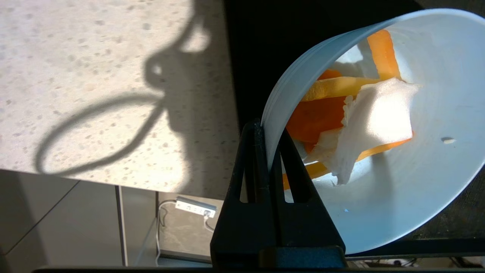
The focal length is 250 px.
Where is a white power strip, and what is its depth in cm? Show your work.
Location: (186, 204)
Endpoints: (176, 201), (215, 212)
Size in pixels = sqrt((215 - 176)**2 + (212 - 201)**2) = 41 px
Real size ~ 20.9 cm
Distance = focal length * real size / size in pixels = 250 * 20.9 / 41 = 127.4 cm
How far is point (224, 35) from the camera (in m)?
0.150
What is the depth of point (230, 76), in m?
0.161
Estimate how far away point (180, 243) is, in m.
1.464
